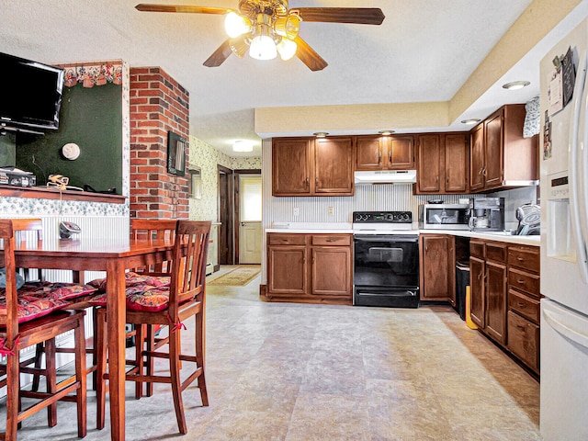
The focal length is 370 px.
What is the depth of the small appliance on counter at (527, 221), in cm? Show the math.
Endpoints: (528, 203), (527, 235)
Physical span ~ 24.1 cm
Span in pixels = sqrt((528 - 527)**2 + (235 - 203)**2) = 32 px
Distance = focal length * physical span / span in pixels = 370 * 24.1 / 32 = 278.7 cm
